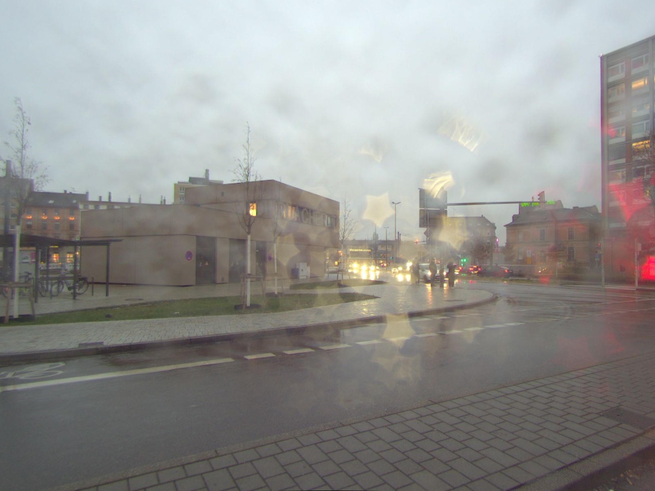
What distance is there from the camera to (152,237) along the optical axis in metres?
24.0

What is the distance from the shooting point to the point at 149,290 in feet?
64.2

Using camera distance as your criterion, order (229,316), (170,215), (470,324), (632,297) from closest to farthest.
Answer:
(470,324) < (229,316) < (170,215) < (632,297)

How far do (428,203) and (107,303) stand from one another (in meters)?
19.0

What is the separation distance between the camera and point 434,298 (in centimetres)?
1444

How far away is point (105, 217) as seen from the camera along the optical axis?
25.9 meters

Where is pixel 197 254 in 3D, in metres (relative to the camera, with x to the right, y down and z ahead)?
(-7.95, 0.55, 24.83)

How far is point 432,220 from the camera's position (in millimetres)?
26073

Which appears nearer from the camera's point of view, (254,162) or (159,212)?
(254,162)

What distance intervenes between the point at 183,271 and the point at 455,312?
16801mm

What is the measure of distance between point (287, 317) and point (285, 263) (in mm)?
23511

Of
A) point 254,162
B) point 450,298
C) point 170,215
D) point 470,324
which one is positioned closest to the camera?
point 470,324

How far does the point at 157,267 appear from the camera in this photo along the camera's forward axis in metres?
23.7

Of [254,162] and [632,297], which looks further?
[632,297]

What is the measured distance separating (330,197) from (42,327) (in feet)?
110

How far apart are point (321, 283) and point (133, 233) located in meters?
11.8

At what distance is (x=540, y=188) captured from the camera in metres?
28.2

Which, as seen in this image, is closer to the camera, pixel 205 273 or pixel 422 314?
pixel 422 314

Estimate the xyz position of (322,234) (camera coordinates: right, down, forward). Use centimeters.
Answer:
(-46, -105, 3962)

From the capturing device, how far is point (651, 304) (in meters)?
24.5

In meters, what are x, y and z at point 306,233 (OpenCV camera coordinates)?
(-1.95, -1.04, 36.38)

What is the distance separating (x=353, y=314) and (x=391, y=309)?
4.92ft

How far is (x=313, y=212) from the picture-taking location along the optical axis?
37.9m
